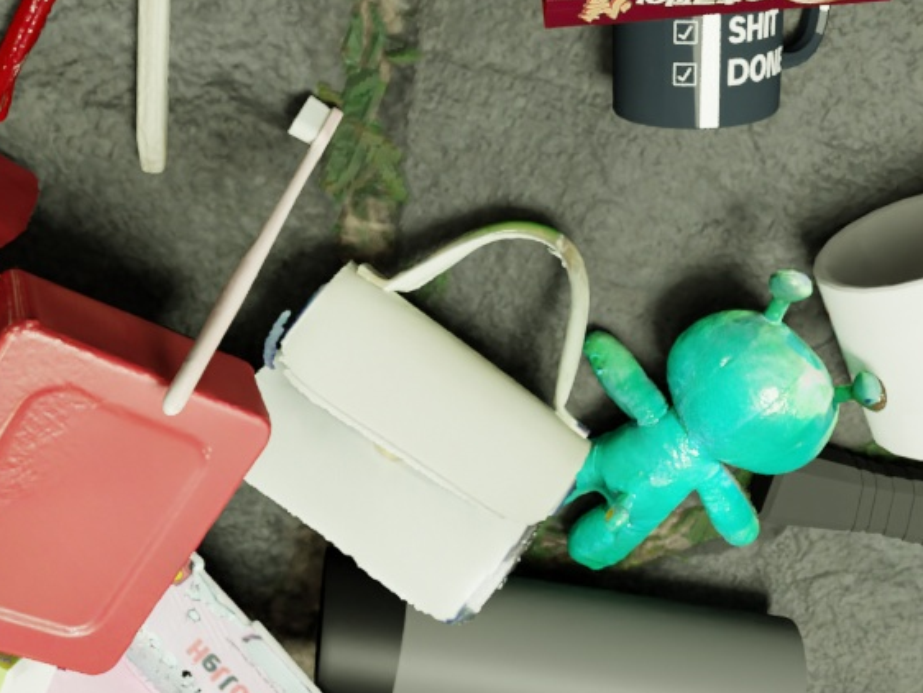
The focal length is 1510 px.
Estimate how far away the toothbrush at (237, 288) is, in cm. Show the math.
Edges: (326, 103), (163, 407)
Real size across the view ≈ 14.3 cm
Size in pixels = √((326 − 163)² + (407 − 103)²) = 345 px
Depth = focal length × real size / size in pixels = 1510 × 14.3 / 345 = 62.6 cm
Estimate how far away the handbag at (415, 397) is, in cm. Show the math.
Edges: (453, 239), (450, 621)
Real size across the view ≈ 17.3 cm
Size in pixels = √((453 − 450)² + (621 − 239)²) = 382 px
Depth = focal length × real size / size in pixels = 1510 × 17.3 / 382 = 68.4 cm
